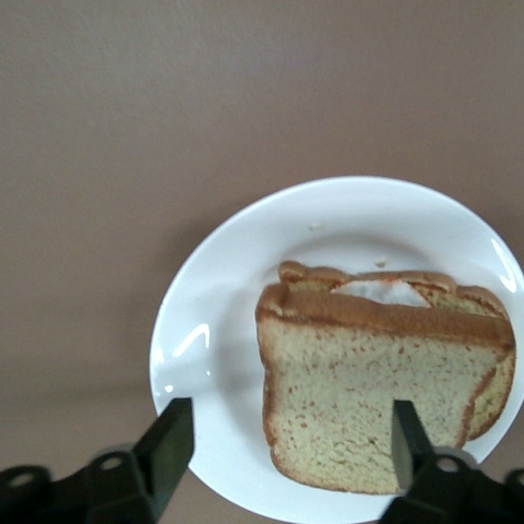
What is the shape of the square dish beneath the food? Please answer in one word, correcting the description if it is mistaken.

Round

Would lining up on the white plate at (223,340) mean heading right? Yes or no?

No

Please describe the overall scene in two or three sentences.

A sandwich made with sliced bread rests on a glossy white plate, with a white and reddish filling visible between the slices. The plate sits on a plain brown surface. Two dark gripper fingers extend into view from the bottom of the image.

Estimate the camera's range to the white plate at (223,340).

0.250 m

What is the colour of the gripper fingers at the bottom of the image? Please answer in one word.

Black

